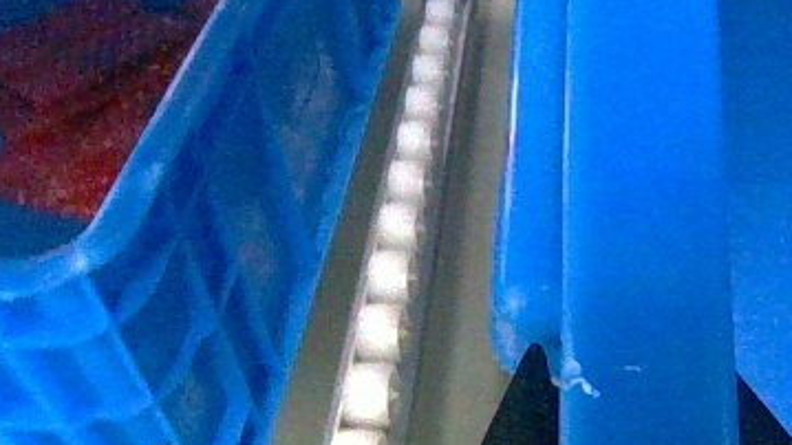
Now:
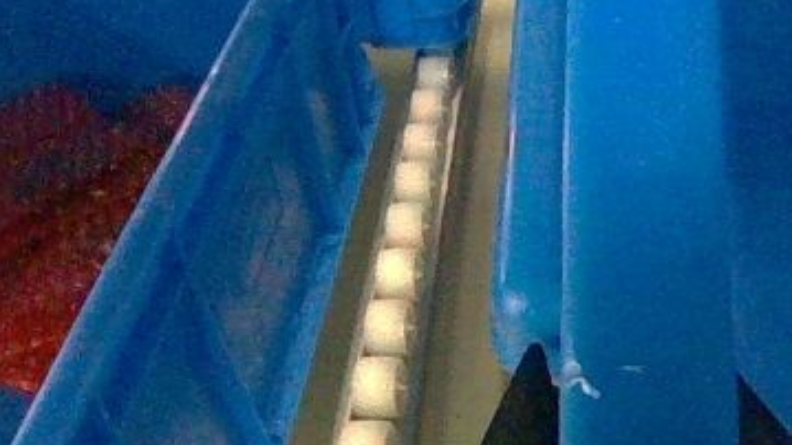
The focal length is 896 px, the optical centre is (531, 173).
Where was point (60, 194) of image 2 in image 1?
[119, 68]
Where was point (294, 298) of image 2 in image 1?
[328, 145]
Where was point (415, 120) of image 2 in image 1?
[429, 22]
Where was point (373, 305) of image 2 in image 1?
[395, 163]
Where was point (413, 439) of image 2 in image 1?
[430, 269]
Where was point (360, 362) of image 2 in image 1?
[384, 206]
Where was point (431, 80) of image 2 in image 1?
out of view
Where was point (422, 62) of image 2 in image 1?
out of view
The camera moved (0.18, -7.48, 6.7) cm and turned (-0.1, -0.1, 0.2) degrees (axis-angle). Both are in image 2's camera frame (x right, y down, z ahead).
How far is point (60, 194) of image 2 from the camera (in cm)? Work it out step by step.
Match in image 1: (119, 68)
Lens distortion: small
Without the rotation = (119, 68) rotated by (0.1, 0.1, -0.2) degrees = (120, 68)
Parallax in y = 68 - 194 = -126 px
Pixels from centre = 68 - 173 = -105 px
Depth = (focal length · move down - pixels from centre · move ahead) / parallax = (896 · (-7.48) - (-105) · 6.7) / (-126) = (-6702.08 - (-703.5)) / (-126) = -5998.58 / (-126) = 47.6 cm
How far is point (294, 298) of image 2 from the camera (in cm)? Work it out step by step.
Match in image 1: (328, 145)
Lens distortion: small
Without the rotation = (328, 145) rotated by (0.1, 0.1, -0.2) degrees = (330, 144)
Parallax in y = 144 - 298 = -154 px
Pixels from centre = 144 - 173 = -29 px
Depth = (focal length · move down - pixels from centre · move ahead) / parallax = (896 · (-7.48) - (-29) · 6.7) / (-154) = (-6702.08 - (-194.3)) / (-154) = -6507.78 / (-154) = 42.3 cm
